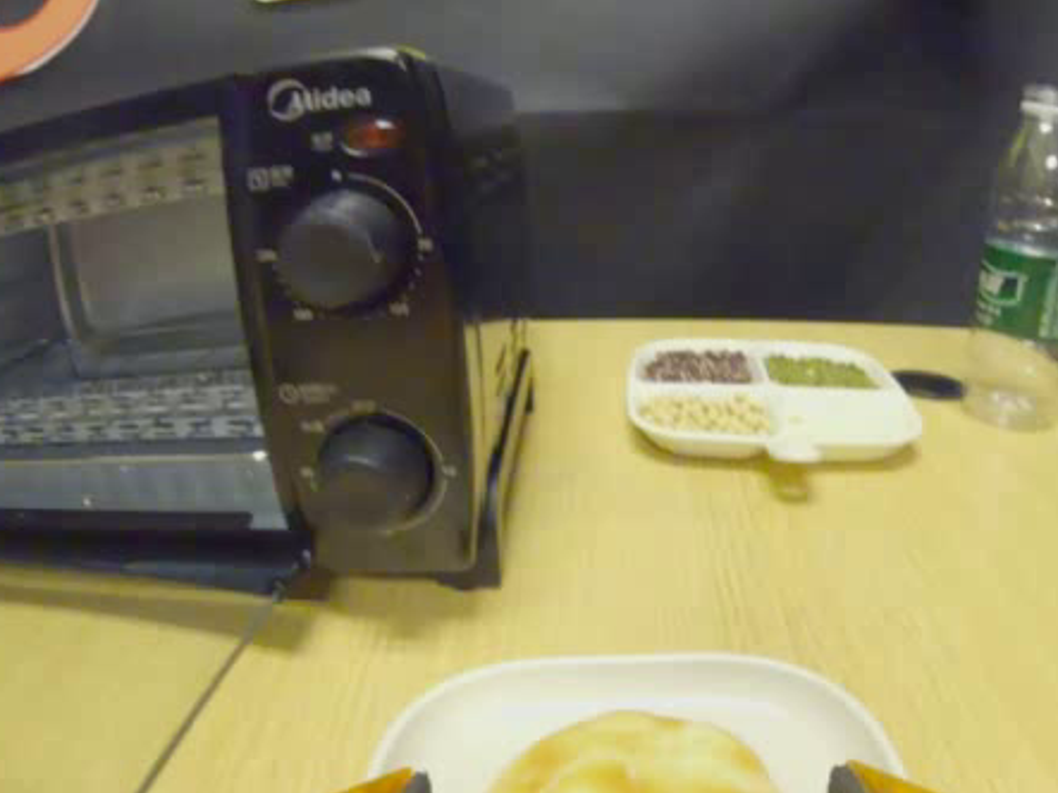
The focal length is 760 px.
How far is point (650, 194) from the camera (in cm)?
63.3
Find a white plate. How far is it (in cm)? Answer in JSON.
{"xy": [834, 421], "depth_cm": 38.5}
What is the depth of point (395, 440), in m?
0.229
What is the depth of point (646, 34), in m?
0.566
